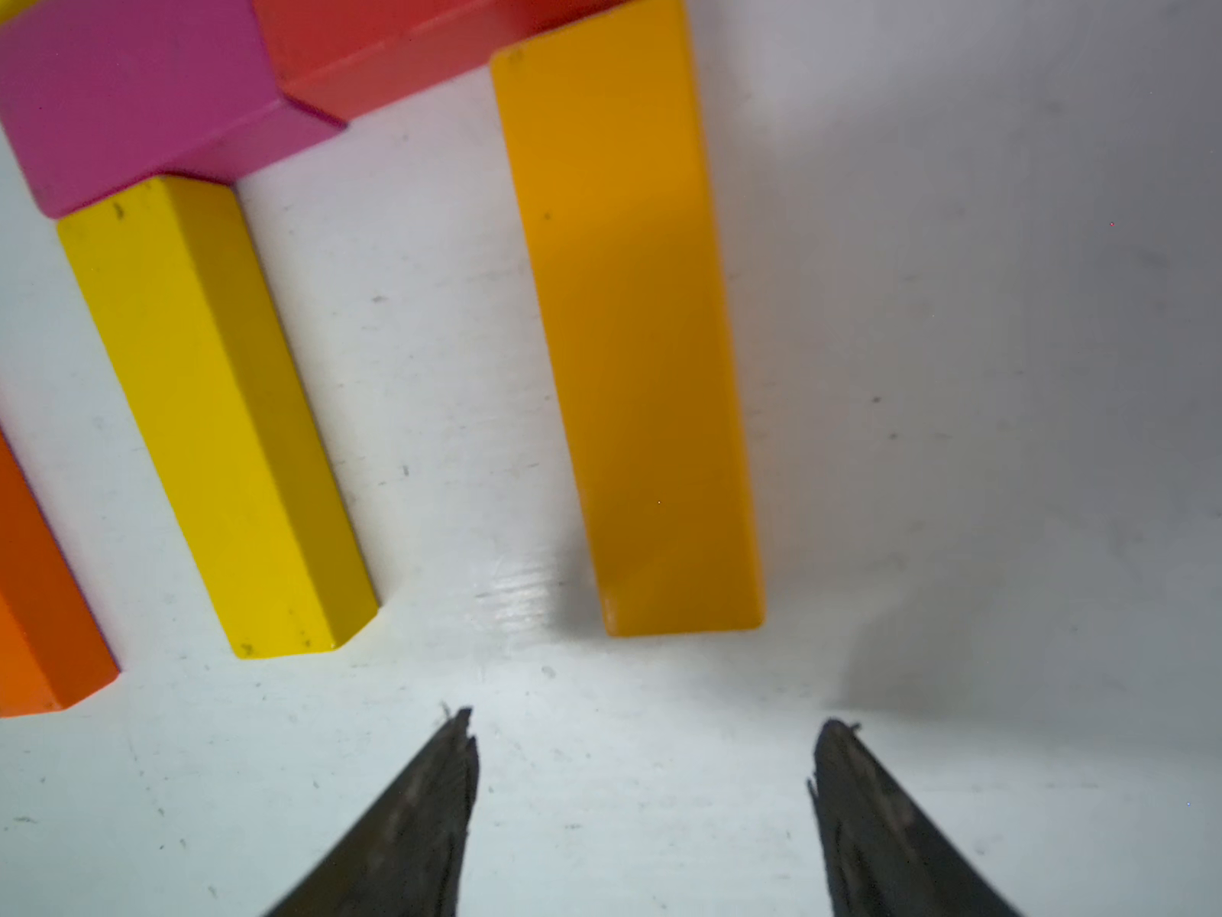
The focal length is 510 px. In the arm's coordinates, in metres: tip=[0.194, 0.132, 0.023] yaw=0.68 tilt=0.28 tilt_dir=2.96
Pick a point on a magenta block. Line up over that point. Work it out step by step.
Magenta block: at (133, 90)
Spot straight below the gripper: (668, 677)
Error right in the picture ≈ -0.095 m
Error up in the picture ≈ 0.108 m
Picture right, in the arm's axes = (cos(yaw), sin(yaw)) = (cos(0.68), sin(0.68)) = (0.778, 0.629)
Picture up, in the arm's axes = (-sin(yaw), cos(yaw)) = (-0.629, 0.778)
Move = error right × picture right + error up × picture up = -0.095 × (0.778, 0.629) + 0.108 × (-0.629, 0.778) = (-0.142, 0.024) m
Target = tip + move = (0.194, 0.132) + (-0.142, 0.024) = (0.052, 0.156) m
Length of the move = √((-0.142)² + 0.024²) = 0.144 m
Lined up to begin with (within 0.02 m)? 0.144 ≥ 0.02, so no
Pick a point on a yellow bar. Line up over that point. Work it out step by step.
Yellow bar: at (596, 87)
Spot straight below the gripper: (668, 677)
Error right in the picture ≈ -0.012 m
Error up in the picture ≈ 0.103 m
Picture right, in the arm's axes = (cos(yaw), sin(yaw)) = (cos(0.68), sin(0.68)) = (0.778, 0.629)
Picture up, in the arm's axes = (-sin(yaw), cos(yaw)) = (-0.629, 0.778)
Move = error right × picture right + error up × picture up = -0.012 × (0.778, 0.629) + 0.103 × (-0.629, 0.778) = (-0.074, 0.073) m
Target = tip + move = (0.194, 0.132) + (-0.074, 0.073) = (0.120, 0.205) m
Length of the move = √((-0.074)² + 0.073²) = 0.104 m
Lined up to begin with (within 0.02 m)? 0.104 ≥ 0.02, so no
